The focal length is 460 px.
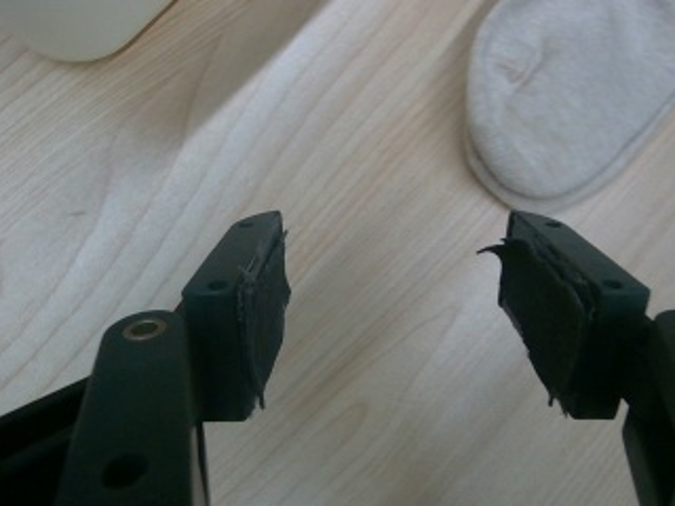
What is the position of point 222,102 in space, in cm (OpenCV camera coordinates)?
(-4.2, -5.6, 17.3)

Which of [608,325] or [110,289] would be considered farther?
[110,289]

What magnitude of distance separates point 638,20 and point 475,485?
196mm

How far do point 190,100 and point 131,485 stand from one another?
0.151 metres

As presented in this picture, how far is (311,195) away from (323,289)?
3.5cm

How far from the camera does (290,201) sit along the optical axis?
170mm

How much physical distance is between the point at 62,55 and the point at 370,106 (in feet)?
0.355

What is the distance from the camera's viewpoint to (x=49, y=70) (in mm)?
172

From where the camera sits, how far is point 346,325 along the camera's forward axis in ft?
0.545

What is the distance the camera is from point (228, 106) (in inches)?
6.79

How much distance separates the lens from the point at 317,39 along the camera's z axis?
176 mm

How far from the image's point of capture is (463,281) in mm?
169

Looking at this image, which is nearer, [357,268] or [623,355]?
[623,355]

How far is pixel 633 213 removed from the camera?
17.3 centimetres

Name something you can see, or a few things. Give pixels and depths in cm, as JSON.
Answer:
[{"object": "sock", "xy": [581, 95], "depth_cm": 17.6}]

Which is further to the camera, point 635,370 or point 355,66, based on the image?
point 355,66

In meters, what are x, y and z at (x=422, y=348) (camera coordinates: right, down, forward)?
(0.031, 0.035, 0.166)

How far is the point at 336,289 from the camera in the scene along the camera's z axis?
167mm
